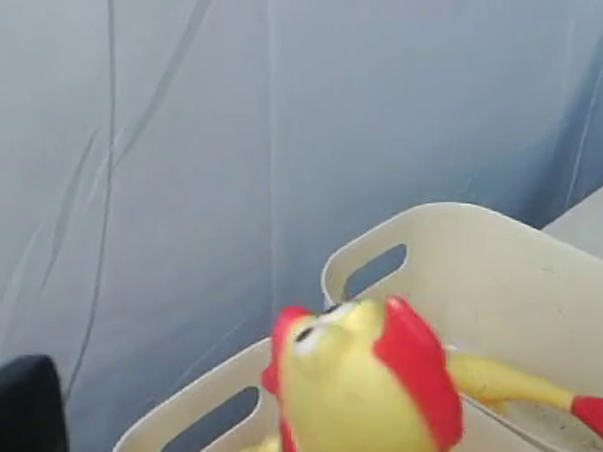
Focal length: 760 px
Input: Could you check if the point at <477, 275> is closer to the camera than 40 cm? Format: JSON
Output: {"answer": false}
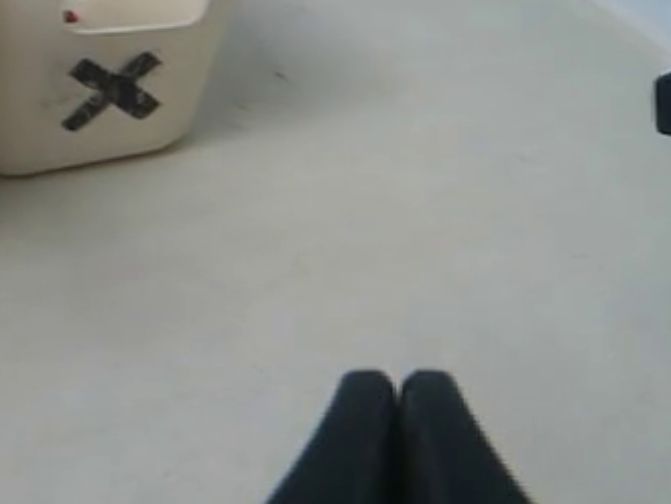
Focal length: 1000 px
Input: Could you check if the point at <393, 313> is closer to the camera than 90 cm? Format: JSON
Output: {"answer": true}
